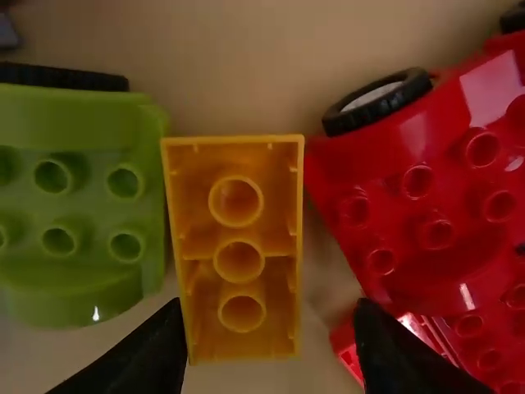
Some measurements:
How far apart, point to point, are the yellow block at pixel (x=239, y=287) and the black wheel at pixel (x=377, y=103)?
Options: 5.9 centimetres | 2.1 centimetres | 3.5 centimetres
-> 5.9 centimetres
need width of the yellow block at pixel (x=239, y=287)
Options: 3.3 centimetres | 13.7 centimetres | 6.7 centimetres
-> 3.3 centimetres
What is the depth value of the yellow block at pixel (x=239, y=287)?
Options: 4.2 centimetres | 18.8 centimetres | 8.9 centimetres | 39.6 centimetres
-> 8.9 centimetres
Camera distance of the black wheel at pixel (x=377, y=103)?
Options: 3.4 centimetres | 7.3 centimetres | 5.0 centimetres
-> 7.3 centimetres
